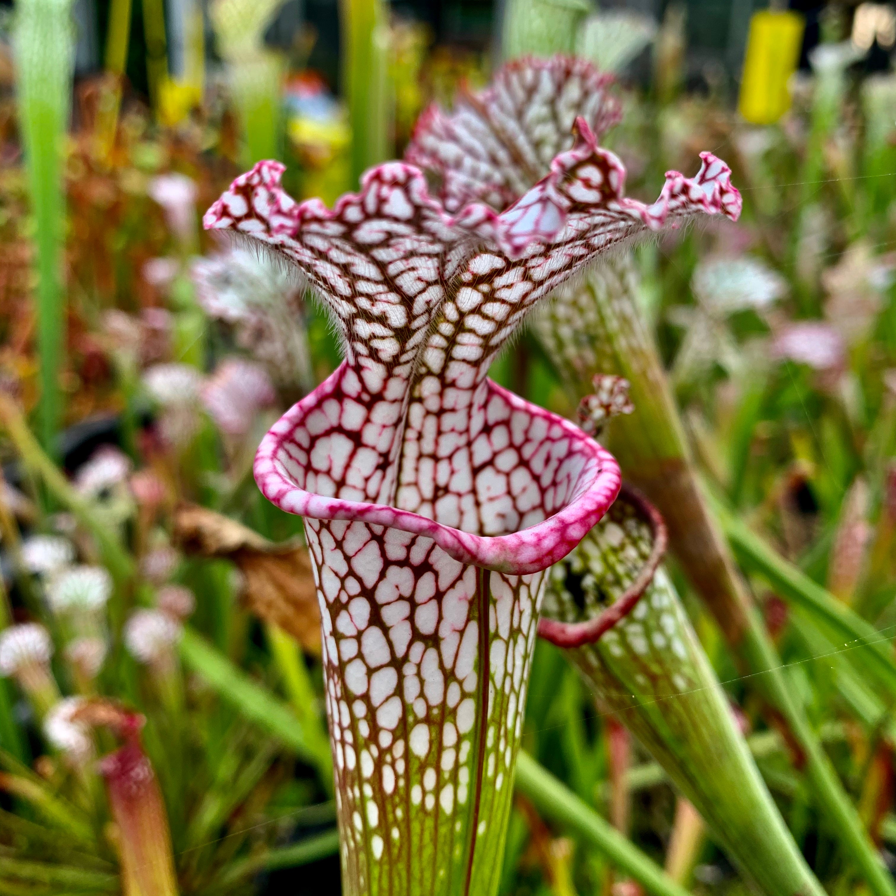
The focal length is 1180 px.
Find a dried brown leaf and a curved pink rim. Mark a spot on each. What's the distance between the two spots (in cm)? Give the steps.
Dried brown leaf: pixel (259, 569), depth: about 22.1 cm
Curved pink rim: pixel (445, 537), depth: about 14.8 cm
Gap in the image plane: about 3.7 cm
Depth gap = 22.1 - 14.8 = 7.3 cm
Distance = sqrt(gap in the image plane^2 + depth gap^2) = sqrt(3.7^2 + 7.3^2) = 8.2 cm
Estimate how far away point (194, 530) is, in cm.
22.8
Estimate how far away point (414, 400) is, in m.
0.166
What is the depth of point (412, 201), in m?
0.142
